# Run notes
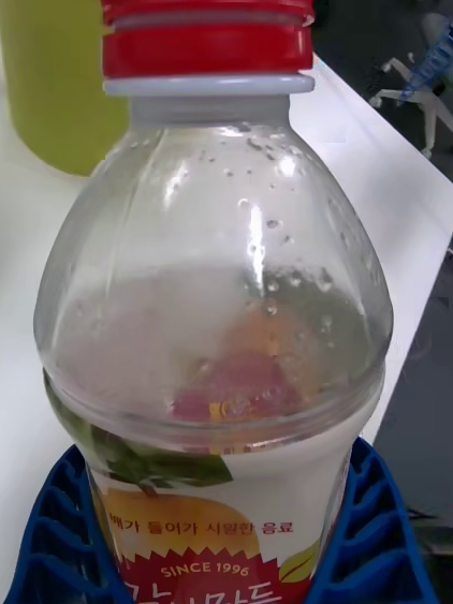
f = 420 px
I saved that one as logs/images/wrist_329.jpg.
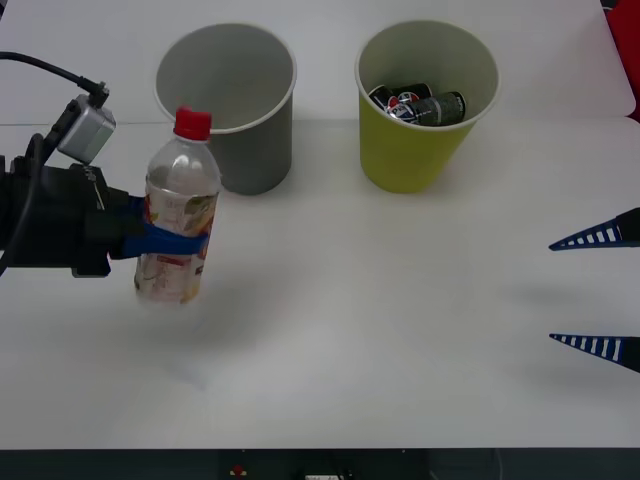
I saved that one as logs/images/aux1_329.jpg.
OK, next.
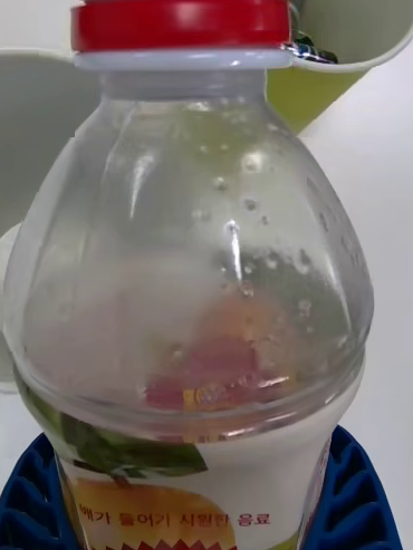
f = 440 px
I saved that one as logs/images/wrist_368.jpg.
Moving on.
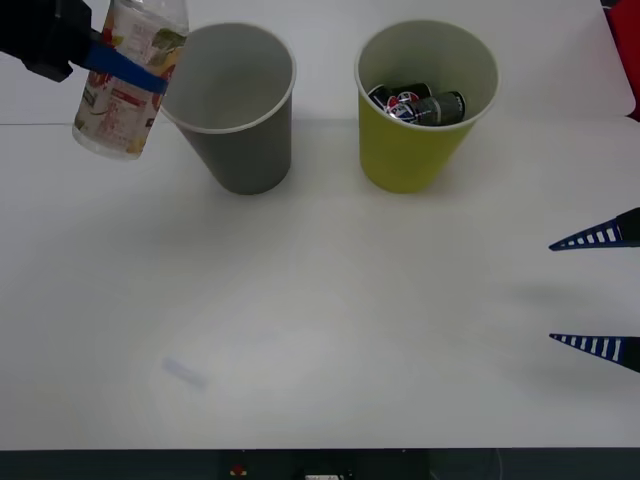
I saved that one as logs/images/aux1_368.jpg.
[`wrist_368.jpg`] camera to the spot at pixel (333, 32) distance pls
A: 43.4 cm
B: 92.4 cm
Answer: A
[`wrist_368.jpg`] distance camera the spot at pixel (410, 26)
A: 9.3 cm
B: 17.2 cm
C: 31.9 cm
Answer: C
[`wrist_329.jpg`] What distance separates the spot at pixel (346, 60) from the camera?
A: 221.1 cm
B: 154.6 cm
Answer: A
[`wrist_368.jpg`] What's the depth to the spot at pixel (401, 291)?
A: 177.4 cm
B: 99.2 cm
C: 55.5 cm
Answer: C
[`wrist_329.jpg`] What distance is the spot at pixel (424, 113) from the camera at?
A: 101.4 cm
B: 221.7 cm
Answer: B
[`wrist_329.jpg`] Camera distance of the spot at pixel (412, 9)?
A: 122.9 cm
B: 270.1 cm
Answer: B
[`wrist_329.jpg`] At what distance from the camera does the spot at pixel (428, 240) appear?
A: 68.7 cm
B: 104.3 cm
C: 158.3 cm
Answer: A
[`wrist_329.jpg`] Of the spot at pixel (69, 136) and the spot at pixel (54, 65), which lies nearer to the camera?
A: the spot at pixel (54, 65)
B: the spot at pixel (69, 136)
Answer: A
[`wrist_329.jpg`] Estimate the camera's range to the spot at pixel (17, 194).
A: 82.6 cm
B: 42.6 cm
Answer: B
